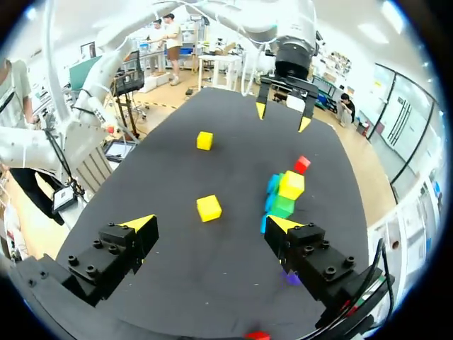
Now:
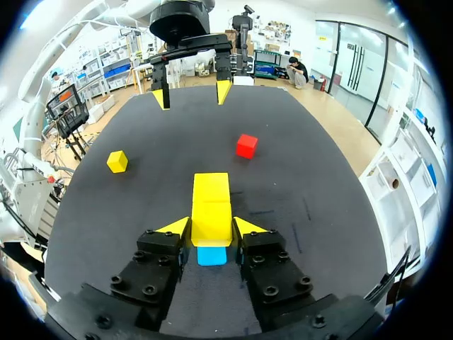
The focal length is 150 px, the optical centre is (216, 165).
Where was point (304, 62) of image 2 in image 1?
[354, 102]
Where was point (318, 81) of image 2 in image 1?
[363, 125]
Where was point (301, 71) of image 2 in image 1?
[350, 111]
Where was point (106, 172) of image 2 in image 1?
[191, 145]
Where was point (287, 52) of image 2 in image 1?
[342, 87]
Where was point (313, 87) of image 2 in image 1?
[356, 129]
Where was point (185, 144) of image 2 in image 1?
[259, 147]
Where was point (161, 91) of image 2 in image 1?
[263, 105]
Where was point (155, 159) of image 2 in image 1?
[235, 150]
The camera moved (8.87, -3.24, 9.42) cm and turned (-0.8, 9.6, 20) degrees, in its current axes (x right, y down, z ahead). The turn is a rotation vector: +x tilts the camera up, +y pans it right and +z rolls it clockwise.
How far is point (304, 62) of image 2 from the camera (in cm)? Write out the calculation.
Same point in image 1: (354, 102)
Lens distortion: too large to triangulate
Estimated depth: about 327.1 cm
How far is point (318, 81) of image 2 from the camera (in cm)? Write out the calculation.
Same point in image 1: (363, 125)
Lens distortion: too large to triangulate
Estimated depth: about 301.4 cm
